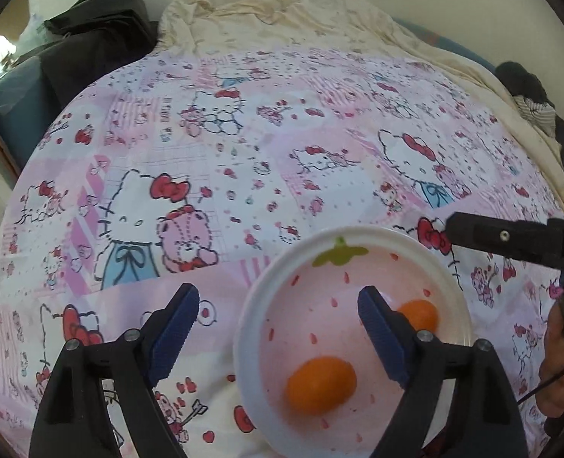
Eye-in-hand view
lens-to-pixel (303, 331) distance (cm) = 16.2
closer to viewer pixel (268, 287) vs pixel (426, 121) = pixel (268, 287)
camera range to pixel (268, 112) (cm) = 29.8
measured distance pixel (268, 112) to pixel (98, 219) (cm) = 25.4
